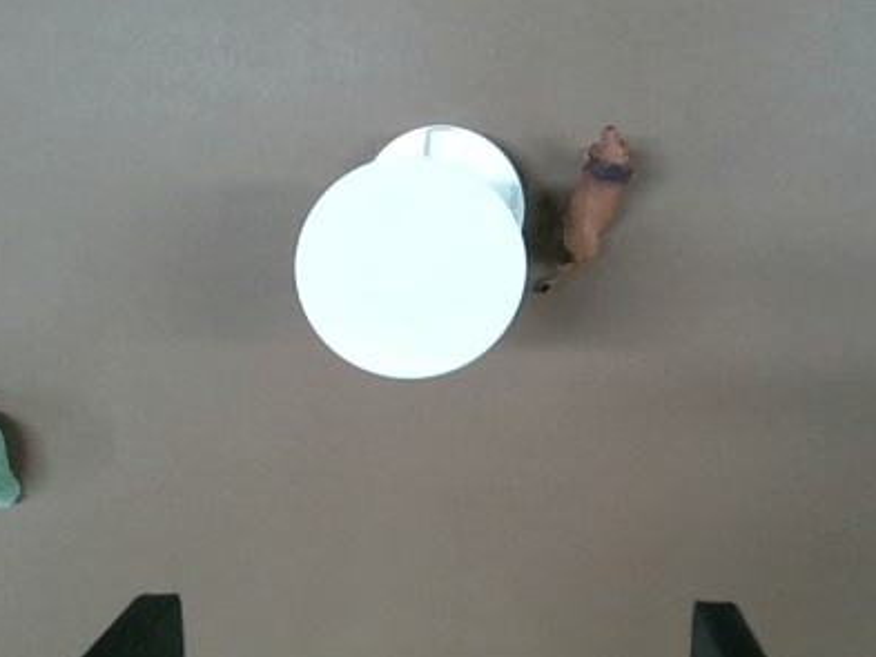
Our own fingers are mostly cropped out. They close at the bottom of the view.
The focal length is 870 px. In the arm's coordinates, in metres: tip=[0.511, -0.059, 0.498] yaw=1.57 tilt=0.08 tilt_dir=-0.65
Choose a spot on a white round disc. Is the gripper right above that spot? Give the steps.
White round disc: at (409, 270)
Spot straight below the gripper: (510, 309)
Gap right in the image ~ -0.044 m
Gap up in the image ~ 0.049 m
Image right, in the arm's axes = (cos(yaw), sin(yaw)) = (cos(1.57), sin(1.57)) = (0.001, 1.000)
Image up, in the arm's axes = (-sin(yaw), cos(yaw)) = (-1.000, 0.001)
Move = gap right * image right + gap up * image up = -0.044 * (0.001, 1.000) + 0.049 * (-1.000, 0.001) = (-0.049, -0.044) m
New position = tip + move = (0.511, -0.059) + (-0.049, -0.044) = (0.462, -0.103) m
Length of the move = sqrt((-0.049)**2 + (-0.044)**2) = 0.066 m
Lined up (within 0.02 m)? 0.066 >= 0.02, so no
